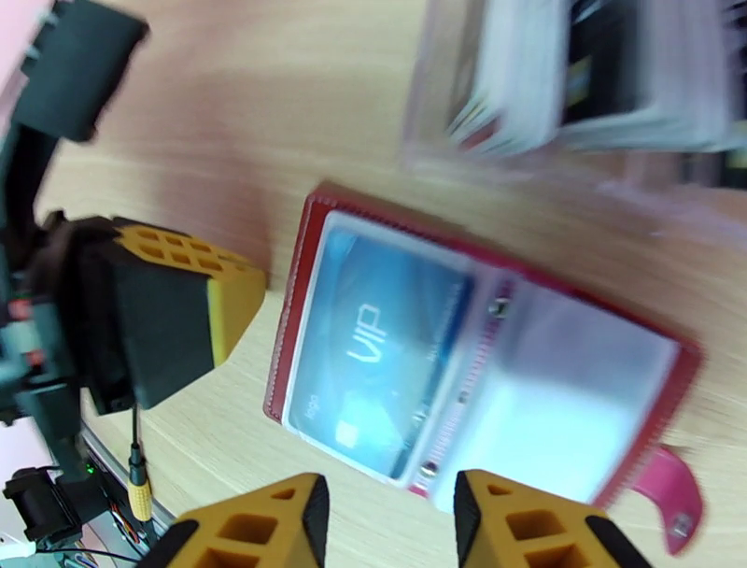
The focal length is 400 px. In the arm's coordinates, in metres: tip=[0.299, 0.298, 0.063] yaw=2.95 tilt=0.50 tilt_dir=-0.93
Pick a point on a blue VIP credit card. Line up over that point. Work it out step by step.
Blue VIP credit card: pixel (385, 312)
Going straight down, the gripper lands at: (444, 413)
Error right in the image ≈ -0.021 m
Error up in the image ≈ 0.036 m
Image right, in the arm's axes = (cos(yaw), sin(yaw)) = (cos(2.95), sin(2.95)) = (-0.982, 0.190)
Image up, in the arm's axes = (-sin(yaw), cos(yaw)) = (-0.190, -0.982)
Move = error right × image right + error up × image up = -0.021 × (-0.982, 0.190) + 0.036 × (-0.190, -0.982) = (0.014, -0.039) m
Goal = tip + move = (0.299, 0.298) + (0.014, -0.039) = (0.313, 0.259) m
Length of the move = √(0.014² + (-0.039)²) = 0.041 m
Lined up already (within 0.02 m)? 0.041 ≥ 0.02, so no
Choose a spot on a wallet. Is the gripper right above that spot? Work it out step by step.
Wallet: pixel (431, 356)
Going straight down, the gripper lands at: (444, 413)
Error right in the image ≈ -0.005 m
Error up in the image ≈ 0.021 m
Image right, in the arm's axes = (cos(yaw), sin(yaw)) = (cos(2.95), sin(2.95)) = (-0.982, 0.190)
Image up, in the arm's axes = (-sin(yaw), cos(yaw)) = (-0.190, -0.982)
Move = error right × image right + error up × image up = -0.005 × (-0.982, 0.190) + 0.021 × (-0.190, -0.982) = (0.001, -0.022) m
Goal = tip + move = (0.299, 0.298) + (0.001, -0.022) = (0.300, 0.276) m
Length of the move = √(0.001² + (-0.022)²) = 0.022 m
Lined up (within 0.02 m)? 0.022 ≥ 0.02, so no
